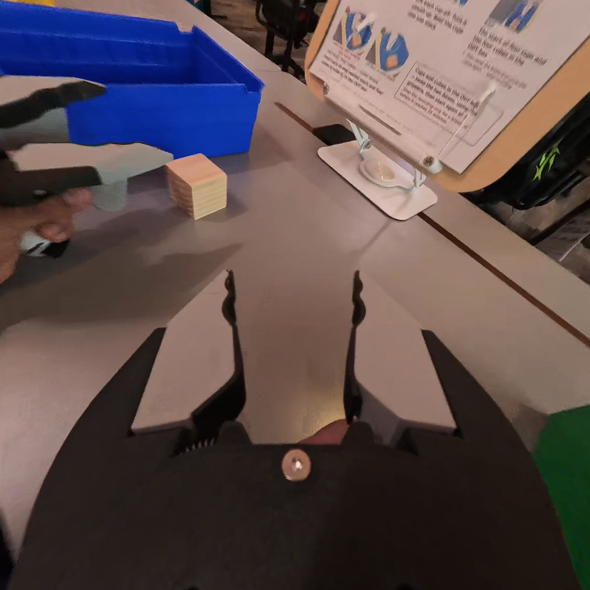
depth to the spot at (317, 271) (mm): 324
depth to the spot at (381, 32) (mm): 325
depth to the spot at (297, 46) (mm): 2356
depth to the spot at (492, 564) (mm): 38
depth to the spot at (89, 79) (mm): 387
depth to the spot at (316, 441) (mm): 209
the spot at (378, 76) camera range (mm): 340
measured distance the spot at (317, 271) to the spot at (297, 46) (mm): 3095
